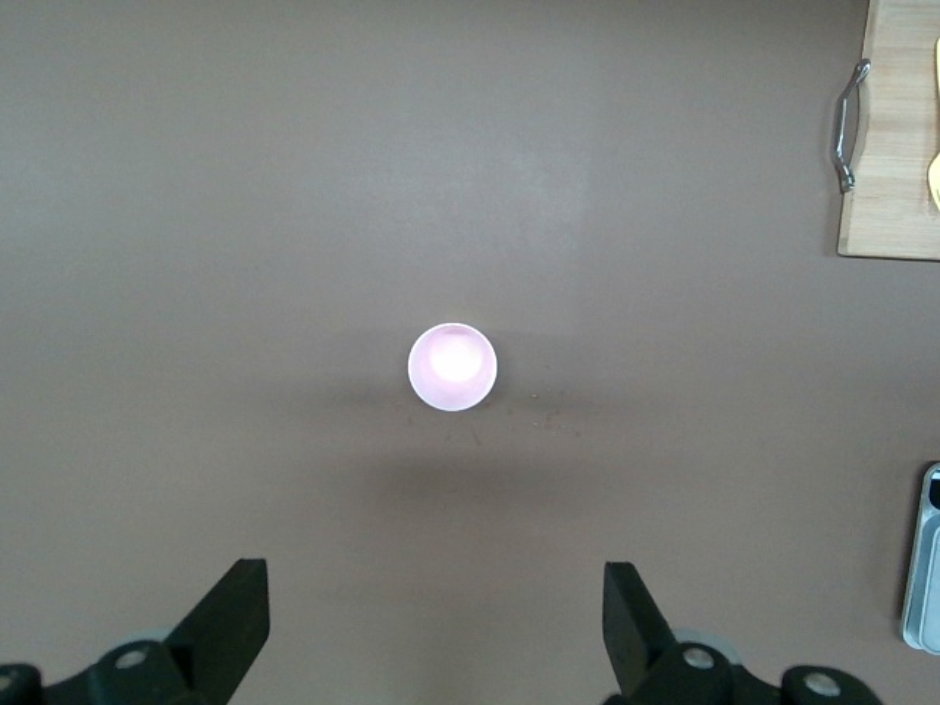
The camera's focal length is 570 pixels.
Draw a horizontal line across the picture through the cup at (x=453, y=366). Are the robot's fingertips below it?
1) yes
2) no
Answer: 1
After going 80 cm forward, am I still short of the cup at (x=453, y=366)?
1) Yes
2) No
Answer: 2
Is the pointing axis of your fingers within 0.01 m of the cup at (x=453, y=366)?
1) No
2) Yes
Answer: 1
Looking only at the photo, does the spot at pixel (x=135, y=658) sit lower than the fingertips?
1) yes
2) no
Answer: 1
